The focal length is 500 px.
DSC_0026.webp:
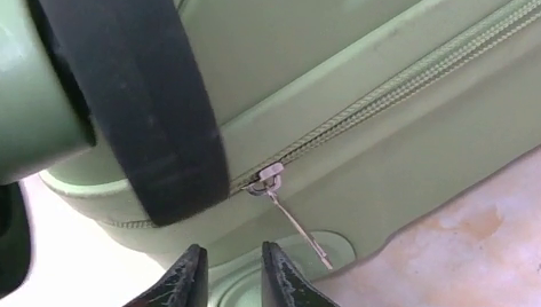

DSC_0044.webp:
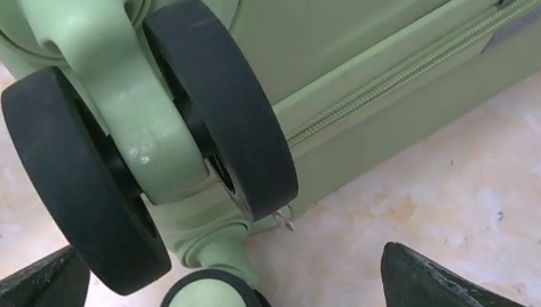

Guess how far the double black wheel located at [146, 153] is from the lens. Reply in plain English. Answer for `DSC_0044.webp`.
It's roughly 0.103m from the lens.
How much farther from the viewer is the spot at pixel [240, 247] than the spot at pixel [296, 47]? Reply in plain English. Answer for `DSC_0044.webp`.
It's 0.101m deeper.
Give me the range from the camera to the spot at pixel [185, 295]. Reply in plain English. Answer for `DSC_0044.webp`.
Approximately 0.247m.
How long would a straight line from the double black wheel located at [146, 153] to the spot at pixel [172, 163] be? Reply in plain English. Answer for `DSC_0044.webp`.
Best guess: 0.006m.
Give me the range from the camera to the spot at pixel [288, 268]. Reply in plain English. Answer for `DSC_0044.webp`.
Estimated at 0.300m.
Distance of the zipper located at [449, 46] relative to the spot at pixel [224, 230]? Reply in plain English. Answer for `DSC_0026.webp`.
Roughly 0.093m.
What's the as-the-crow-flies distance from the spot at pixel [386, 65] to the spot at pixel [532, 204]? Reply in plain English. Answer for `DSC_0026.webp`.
It comes to 0.142m.
